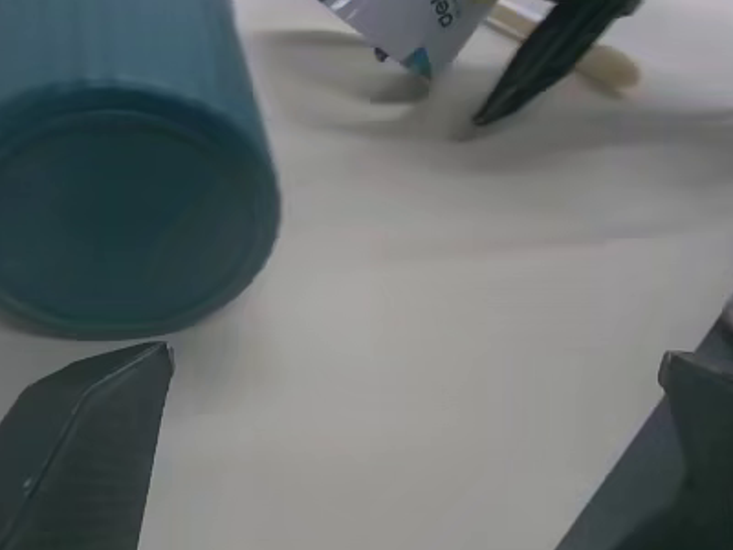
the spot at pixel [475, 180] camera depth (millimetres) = 255
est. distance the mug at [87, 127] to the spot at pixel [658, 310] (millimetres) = 171
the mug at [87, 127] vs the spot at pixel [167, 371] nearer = spot at pixel [167, 371]
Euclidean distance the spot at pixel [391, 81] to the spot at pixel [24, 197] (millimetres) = 183
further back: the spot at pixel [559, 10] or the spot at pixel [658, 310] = spot at pixel [559, 10]
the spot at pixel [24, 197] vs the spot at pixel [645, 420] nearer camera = spot at pixel [24, 197]
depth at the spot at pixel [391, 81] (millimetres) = 295
